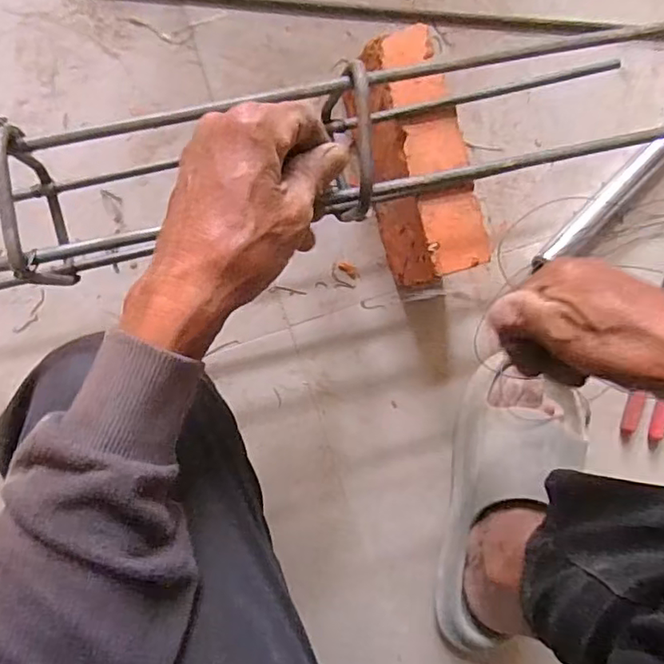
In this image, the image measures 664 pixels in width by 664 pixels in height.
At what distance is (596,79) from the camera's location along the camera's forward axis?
23.00 inches

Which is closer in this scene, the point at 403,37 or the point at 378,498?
the point at 403,37

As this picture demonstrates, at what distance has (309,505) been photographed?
1.763 feet

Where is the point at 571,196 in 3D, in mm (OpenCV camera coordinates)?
(226, -128, 581)

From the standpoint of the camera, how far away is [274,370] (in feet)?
1.747

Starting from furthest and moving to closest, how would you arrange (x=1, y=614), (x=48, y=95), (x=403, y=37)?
1. (x=48, y=95)
2. (x=403, y=37)
3. (x=1, y=614)

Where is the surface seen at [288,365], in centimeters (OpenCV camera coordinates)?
(-4.2, 3.2, 53.5)

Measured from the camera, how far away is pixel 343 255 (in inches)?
21.48

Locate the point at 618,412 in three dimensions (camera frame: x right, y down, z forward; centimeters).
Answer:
(27.8, 8.0, 59.1)

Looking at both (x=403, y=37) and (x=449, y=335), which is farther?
(x=449, y=335)

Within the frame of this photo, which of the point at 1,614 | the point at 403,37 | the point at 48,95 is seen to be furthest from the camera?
the point at 48,95

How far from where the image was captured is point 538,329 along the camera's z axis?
12.57 inches

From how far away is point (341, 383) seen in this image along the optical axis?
54.6 cm

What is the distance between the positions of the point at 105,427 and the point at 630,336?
0.249m

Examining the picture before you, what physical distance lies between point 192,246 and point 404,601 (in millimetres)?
444

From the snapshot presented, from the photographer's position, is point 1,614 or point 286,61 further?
point 286,61

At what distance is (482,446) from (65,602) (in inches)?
15.07

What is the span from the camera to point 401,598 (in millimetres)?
559

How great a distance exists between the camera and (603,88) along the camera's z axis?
1.923ft

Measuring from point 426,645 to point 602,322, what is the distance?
15.81 inches

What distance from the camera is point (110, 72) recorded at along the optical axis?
0.503 meters

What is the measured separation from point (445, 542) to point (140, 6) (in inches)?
22.17

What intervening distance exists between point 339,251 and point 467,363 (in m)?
0.160
